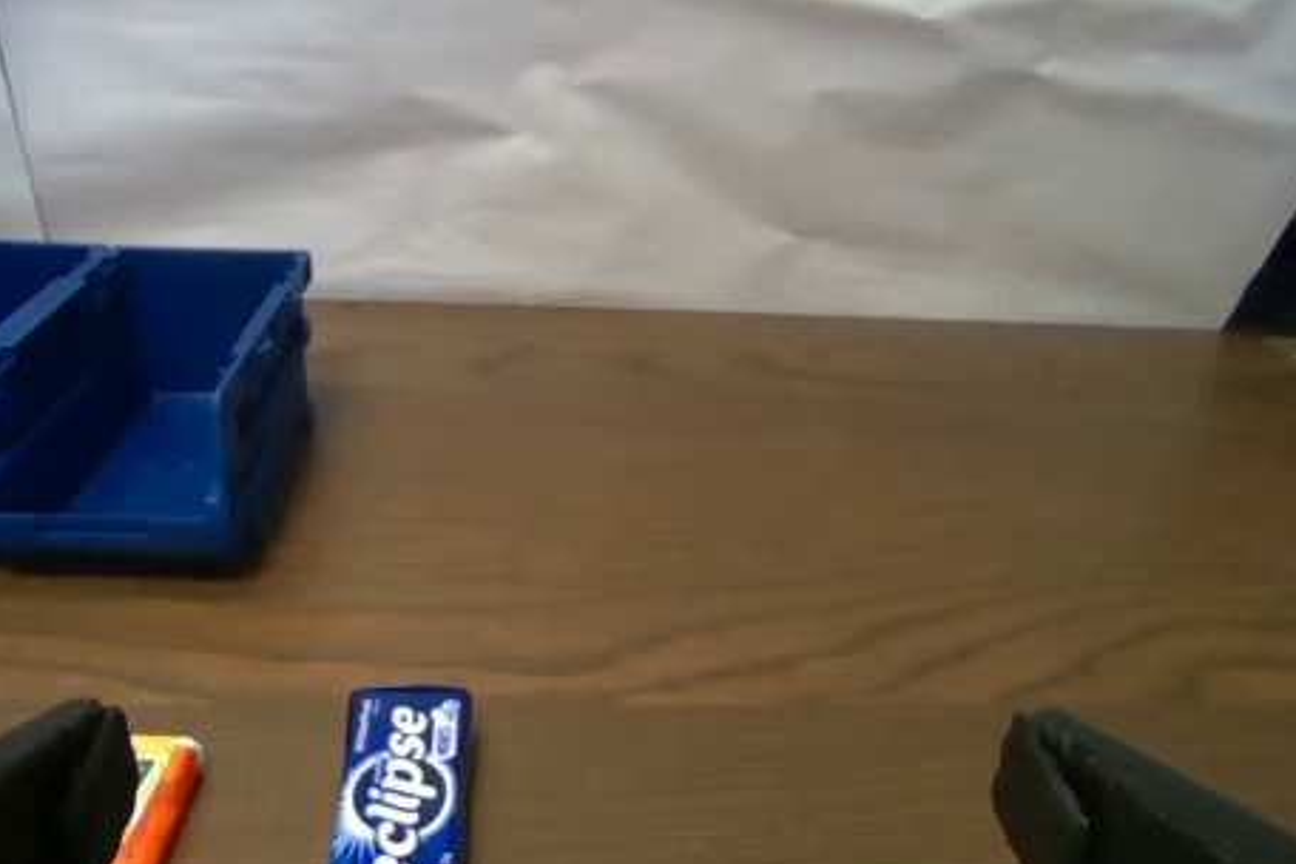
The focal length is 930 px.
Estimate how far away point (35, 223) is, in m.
0.566
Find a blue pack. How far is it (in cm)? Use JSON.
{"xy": [399, 817], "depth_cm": 25.6}
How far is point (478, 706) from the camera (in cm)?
32.2
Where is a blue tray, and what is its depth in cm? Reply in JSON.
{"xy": [32, 399], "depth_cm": 37.6}
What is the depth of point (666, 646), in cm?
35.5
